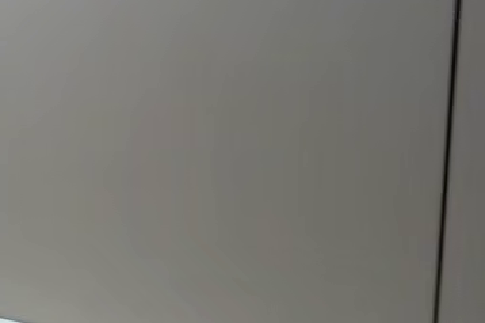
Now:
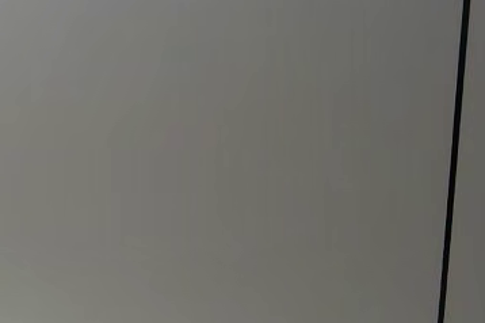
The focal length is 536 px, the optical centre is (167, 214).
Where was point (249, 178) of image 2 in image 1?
[263, 173]
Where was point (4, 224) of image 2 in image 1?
[48, 213]
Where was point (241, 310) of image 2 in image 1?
[258, 289]
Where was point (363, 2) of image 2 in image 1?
[360, 18]
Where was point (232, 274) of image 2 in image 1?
[249, 257]
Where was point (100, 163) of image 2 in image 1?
[131, 159]
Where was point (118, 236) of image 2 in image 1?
[148, 224]
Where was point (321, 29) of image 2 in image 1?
[323, 42]
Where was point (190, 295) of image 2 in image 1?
[212, 275]
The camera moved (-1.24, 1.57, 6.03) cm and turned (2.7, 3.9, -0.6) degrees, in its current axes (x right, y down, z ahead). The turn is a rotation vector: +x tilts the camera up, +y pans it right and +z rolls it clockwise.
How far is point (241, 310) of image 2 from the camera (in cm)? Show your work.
Match in image 1: (258, 289)
Lens distortion: small
Corrected for the turn = (258, 289) rotated by (-2.7, -3.9, 0.6) degrees = (220, 315)
Shift in x = 220 - 241 = -21 px
Pixels from centre = 220 - 167 = 53 px
Depth = (focal length · move right - pixels from centre · move ahead) / shift = (536 · (-1.24) - 53 · 6.03) / (-21) = (-664.64 - 319.59) / (-21) = -984.23 / (-21) = 46.9 cm
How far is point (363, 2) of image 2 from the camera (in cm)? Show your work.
Match in image 1: (360, 18)
Lens distortion: small
Corrected for the turn = (360, 18) rotated by (-2.7, -3.9, 0.6) degrees = (319, 52)
Shift in y = 52 - 2 = 50 px
Pixels from centre = 52 - 214 = -162 px
Depth = (focal length · move down - pixels from centre · move ahead) / shift = (536 · 1.57 - (-162) · 6.03) / 50 = (841.52 - (-976.86)) / 50 = 1818.38 / 50 = 36.4 cm
